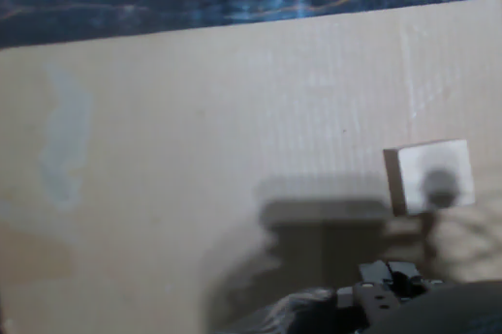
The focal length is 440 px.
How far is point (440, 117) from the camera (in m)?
0.359
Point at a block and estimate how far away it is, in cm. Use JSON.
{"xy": [427, 167], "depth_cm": 33.5}
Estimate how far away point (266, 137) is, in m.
0.355
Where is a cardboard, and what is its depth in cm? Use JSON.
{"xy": [172, 132], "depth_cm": 35.0}
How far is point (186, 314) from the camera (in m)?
0.367
